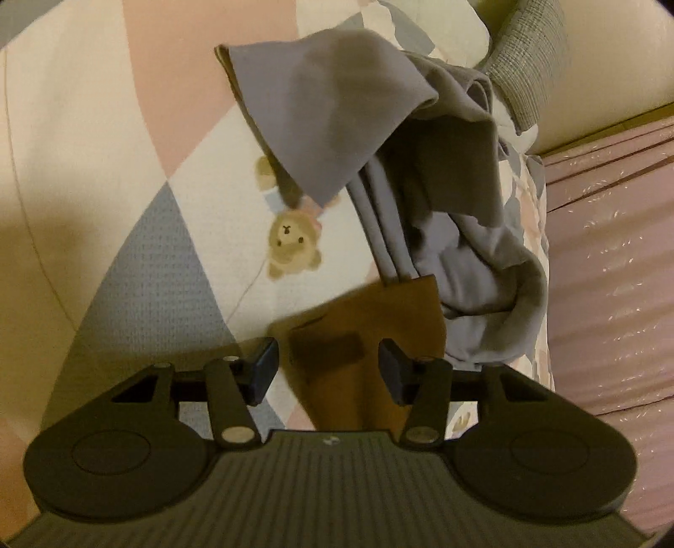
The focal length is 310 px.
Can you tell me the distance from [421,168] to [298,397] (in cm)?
17.7

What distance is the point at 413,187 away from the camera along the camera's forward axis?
0.729 ft

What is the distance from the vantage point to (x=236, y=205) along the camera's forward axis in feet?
0.53

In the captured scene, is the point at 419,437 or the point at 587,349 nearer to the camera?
the point at 419,437

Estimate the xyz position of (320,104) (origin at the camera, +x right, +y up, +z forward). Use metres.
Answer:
(-0.008, 0.105, 0.175)

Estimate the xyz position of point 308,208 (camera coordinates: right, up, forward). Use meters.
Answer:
(-0.015, 0.040, 0.191)

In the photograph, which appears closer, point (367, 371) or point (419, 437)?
point (419, 437)

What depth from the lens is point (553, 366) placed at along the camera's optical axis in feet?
4.52

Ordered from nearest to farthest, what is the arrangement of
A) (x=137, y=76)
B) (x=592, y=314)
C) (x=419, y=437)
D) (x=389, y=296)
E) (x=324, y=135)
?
(x=419, y=437), (x=137, y=76), (x=324, y=135), (x=389, y=296), (x=592, y=314)

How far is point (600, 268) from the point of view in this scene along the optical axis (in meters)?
1.21

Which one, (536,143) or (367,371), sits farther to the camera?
(536,143)

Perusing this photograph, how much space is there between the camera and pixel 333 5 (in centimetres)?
22.7

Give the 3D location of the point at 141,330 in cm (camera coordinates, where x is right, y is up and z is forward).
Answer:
(-9.1, -2.7, 12.9)

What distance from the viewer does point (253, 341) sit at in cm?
16.6

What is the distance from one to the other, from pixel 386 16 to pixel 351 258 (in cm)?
38.3

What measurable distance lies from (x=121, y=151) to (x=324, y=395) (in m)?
0.18

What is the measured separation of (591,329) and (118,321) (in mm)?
1861

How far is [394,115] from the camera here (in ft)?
0.52

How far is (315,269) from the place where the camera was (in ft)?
0.64

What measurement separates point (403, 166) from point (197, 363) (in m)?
0.19

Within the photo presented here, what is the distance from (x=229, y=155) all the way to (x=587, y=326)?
181.3 centimetres

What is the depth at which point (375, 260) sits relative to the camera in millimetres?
227

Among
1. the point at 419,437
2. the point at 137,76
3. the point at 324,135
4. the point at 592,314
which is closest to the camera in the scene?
the point at 419,437
